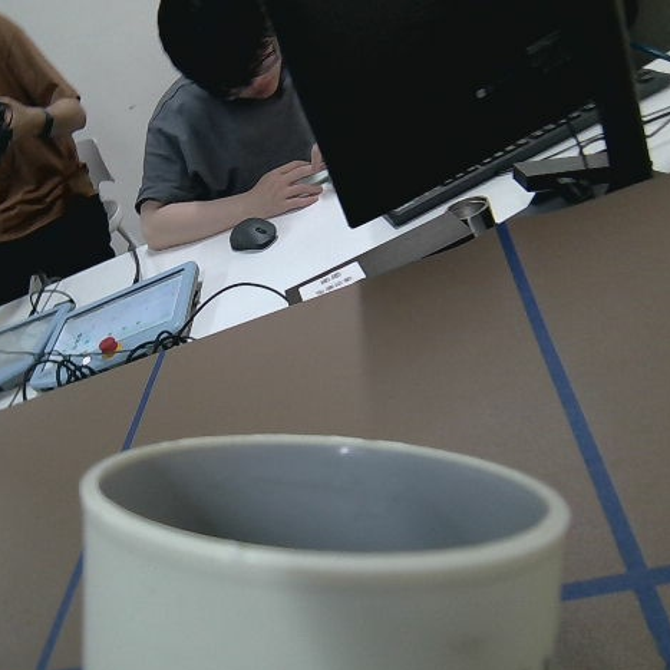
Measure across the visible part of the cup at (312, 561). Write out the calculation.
Physical size ≈ 7.7 cm
Opposite edges: (85, 561), (560, 561)
Size in pixels = 560 - 85 = 475 px
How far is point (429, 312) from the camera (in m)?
0.608
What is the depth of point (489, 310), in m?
0.569
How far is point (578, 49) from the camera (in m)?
0.699
